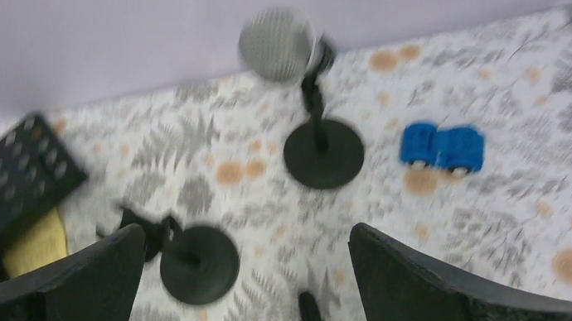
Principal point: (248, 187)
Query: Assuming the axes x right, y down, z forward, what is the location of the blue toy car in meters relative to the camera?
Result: (0.245, -0.046, 0.436)
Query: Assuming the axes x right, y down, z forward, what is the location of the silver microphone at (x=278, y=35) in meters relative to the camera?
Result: (0.018, -0.092, 0.216)
